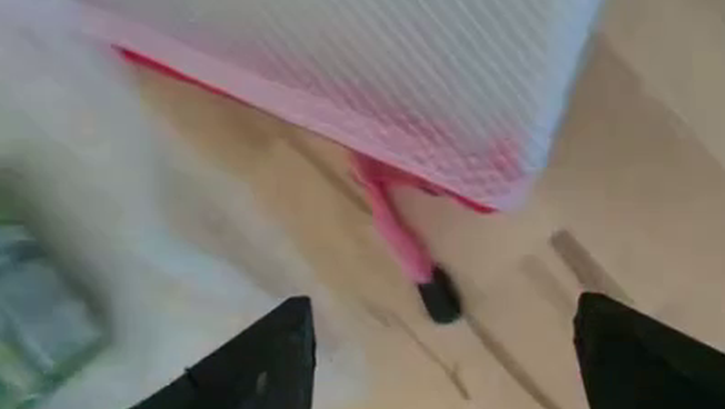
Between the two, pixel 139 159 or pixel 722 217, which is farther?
pixel 139 159

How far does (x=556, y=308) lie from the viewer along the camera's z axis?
182 millimetres

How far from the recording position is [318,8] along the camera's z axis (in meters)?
0.182

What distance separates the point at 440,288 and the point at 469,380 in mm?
38

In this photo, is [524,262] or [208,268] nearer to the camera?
[524,262]

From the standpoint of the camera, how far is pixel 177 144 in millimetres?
219

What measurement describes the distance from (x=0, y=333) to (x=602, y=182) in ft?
0.710

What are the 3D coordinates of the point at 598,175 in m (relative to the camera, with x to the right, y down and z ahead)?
(0.068, -0.008, 0.165)

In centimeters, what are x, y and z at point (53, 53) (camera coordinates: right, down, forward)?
(-11.5, -5.6, 22.7)

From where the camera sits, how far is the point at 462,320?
0.196 meters

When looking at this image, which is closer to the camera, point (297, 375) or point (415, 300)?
point (297, 375)

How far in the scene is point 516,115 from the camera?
0.550ft

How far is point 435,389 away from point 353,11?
0.132 m

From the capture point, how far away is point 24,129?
24.5cm

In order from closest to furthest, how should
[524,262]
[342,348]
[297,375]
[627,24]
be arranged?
[297,375]
[627,24]
[524,262]
[342,348]

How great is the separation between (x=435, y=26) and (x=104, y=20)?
12.1 cm

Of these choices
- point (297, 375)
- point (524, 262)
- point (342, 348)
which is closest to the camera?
point (297, 375)

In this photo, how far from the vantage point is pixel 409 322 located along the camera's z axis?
8.06 inches

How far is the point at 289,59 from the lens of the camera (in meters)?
0.191

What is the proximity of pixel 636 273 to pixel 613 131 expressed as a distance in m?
0.044

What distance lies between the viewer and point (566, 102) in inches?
6.40

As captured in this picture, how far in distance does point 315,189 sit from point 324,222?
0.47 inches

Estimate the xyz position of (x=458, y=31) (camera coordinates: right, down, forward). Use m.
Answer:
(0.028, -0.049, 0.167)
